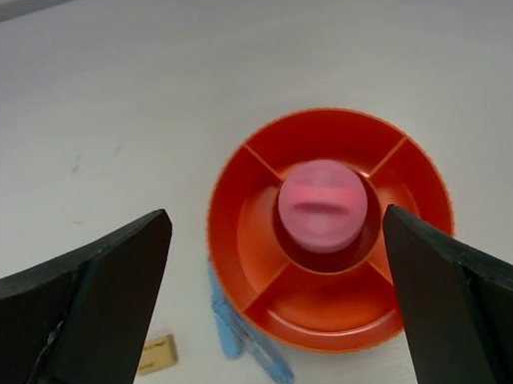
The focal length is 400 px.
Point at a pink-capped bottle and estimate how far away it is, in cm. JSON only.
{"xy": [323, 205], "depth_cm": 18.9}
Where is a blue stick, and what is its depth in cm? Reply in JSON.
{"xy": [244, 340], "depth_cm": 30.6}
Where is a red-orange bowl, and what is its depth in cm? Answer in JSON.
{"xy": [309, 295], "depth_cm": 24.6}
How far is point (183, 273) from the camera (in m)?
0.33
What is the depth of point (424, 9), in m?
0.37
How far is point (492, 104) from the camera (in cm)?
34.2
